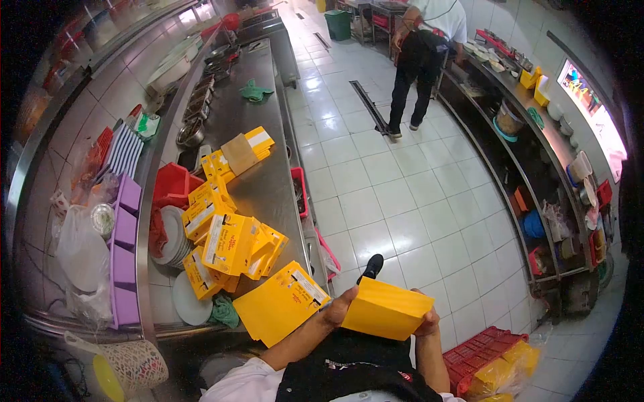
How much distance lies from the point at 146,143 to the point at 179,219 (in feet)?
0.976

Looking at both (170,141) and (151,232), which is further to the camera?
(170,141)

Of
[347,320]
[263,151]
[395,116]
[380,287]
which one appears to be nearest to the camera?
[380,287]

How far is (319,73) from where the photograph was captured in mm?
2443

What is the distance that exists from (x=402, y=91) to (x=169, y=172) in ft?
5.543

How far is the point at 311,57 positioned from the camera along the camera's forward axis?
2.669 metres

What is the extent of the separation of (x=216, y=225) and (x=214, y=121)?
1065 millimetres

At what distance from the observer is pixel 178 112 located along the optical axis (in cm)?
101.5

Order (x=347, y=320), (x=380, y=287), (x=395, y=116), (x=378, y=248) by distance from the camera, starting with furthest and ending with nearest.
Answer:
(x=395, y=116) > (x=378, y=248) > (x=347, y=320) > (x=380, y=287)

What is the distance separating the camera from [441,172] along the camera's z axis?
64.22 inches

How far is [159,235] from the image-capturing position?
576mm

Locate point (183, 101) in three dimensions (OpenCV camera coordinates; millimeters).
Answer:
(-965, -728, 1067)

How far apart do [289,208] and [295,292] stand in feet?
1.006

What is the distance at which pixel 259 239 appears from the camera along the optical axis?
1.883 feet

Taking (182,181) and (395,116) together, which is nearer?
(182,181)

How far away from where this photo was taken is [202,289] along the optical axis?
53.9 cm

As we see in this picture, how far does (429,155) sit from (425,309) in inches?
70.47

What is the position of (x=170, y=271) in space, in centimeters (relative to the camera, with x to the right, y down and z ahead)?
(-58.7, 25.7, 61.2)

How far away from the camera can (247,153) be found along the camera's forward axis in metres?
0.847

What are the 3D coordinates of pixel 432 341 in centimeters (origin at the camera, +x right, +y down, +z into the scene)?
(25.2, 31.1, 34.3)

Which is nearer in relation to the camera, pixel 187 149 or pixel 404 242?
pixel 187 149

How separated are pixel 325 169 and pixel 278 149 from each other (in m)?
0.918

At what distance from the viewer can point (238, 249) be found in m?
0.479
